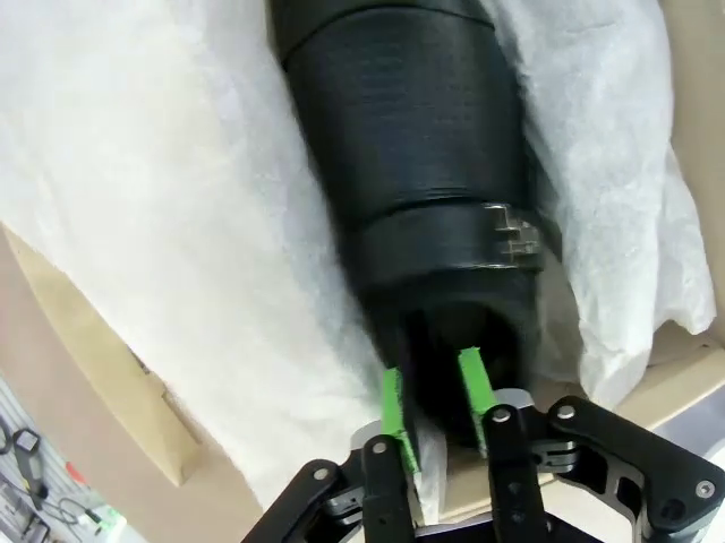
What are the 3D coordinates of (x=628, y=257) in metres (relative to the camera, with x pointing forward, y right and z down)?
(0.160, 0.119, -0.010)

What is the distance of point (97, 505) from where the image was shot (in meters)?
0.499

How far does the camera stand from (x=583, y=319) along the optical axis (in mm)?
181

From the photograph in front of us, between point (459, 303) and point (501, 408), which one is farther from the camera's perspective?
point (459, 303)

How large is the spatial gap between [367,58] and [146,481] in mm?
445

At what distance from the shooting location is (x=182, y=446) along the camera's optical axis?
0.318 metres

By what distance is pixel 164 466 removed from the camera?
29.0cm

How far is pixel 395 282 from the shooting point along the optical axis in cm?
13.2

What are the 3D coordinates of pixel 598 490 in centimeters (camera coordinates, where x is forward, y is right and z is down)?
(8.8, 6.3, 5.7)

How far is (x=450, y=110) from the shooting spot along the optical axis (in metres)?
0.125

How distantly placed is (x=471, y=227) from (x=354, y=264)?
4.2cm

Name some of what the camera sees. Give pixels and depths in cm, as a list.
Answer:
- shoe [419,147]: 12.7 cm

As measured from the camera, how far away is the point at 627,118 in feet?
0.453

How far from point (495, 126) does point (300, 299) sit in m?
0.095

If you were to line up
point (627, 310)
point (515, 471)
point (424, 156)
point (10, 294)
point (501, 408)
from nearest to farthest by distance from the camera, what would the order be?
point (515, 471), point (501, 408), point (424, 156), point (627, 310), point (10, 294)

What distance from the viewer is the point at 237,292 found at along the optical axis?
0.156 metres

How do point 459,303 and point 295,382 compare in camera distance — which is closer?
point 459,303

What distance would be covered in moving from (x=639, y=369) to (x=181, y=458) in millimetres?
356
